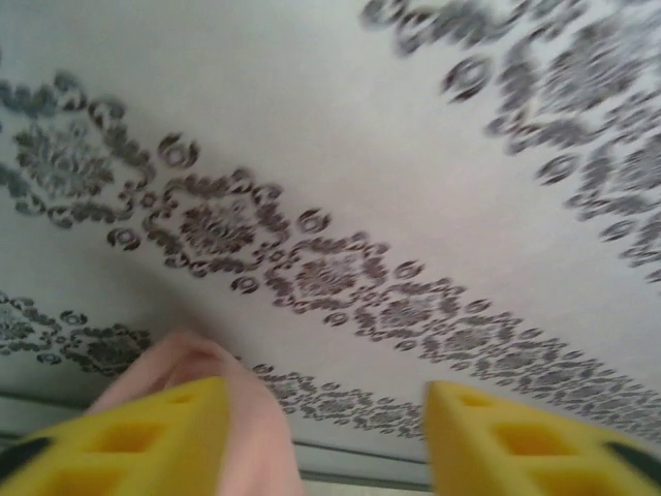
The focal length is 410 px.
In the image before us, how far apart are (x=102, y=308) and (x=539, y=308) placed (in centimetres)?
24.4

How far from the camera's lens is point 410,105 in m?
0.132

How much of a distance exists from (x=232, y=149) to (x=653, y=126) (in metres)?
0.149

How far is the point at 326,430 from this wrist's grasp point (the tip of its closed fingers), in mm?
316

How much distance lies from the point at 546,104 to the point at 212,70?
0.108 m

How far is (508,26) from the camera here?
0.114 meters

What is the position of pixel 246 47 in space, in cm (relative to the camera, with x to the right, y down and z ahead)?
(-2.2, -5.8, 11.5)

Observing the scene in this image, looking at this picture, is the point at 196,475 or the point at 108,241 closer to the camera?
the point at 196,475

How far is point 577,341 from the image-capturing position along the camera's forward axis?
0.274 m

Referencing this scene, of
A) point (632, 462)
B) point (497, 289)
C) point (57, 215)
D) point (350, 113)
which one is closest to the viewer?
point (632, 462)

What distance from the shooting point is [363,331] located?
24.5cm

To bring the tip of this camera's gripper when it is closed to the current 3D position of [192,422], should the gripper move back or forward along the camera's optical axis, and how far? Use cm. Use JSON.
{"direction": "back", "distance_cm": 2.2}

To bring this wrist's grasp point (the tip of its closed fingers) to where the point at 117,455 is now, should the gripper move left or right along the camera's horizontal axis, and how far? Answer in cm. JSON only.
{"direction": "left", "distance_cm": 3.2}

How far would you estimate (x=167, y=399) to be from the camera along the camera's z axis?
0.260 feet

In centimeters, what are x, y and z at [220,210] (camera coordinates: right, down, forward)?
(-4.1, -1.6, 16.2)

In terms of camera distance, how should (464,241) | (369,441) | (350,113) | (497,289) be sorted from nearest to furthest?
(350,113)
(464,241)
(497,289)
(369,441)

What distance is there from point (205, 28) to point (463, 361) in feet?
0.853

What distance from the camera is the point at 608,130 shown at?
14.3 centimetres

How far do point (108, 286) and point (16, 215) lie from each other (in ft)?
0.172

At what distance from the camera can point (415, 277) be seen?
0.206 meters

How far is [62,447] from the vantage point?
0.203 feet

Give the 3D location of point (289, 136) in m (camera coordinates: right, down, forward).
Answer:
(-0.012, -0.039, 0.138)

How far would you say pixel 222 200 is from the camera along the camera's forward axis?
0.159 metres

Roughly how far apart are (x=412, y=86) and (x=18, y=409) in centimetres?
31.3

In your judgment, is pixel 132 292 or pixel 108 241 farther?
pixel 132 292

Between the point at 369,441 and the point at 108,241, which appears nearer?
the point at 108,241

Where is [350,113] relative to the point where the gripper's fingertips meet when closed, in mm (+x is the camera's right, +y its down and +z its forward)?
(8, -79, 39)
